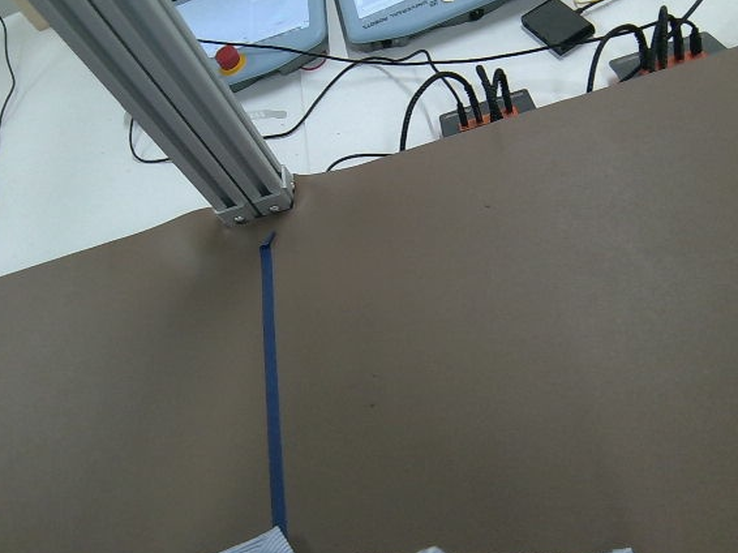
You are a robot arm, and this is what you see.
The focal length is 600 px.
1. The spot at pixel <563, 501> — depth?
approx. 34.9 centimetres
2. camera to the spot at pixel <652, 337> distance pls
approx. 37.8 centimetres
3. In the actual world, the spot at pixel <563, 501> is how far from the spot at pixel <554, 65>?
approx. 46.9 centimetres
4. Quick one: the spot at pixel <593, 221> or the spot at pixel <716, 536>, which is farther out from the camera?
the spot at pixel <593, 221>
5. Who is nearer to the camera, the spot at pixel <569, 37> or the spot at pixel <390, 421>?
the spot at pixel <390, 421>
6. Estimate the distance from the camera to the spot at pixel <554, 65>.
approx. 64.5 centimetres
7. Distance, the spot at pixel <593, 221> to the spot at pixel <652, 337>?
approx. 9.4 centimetres
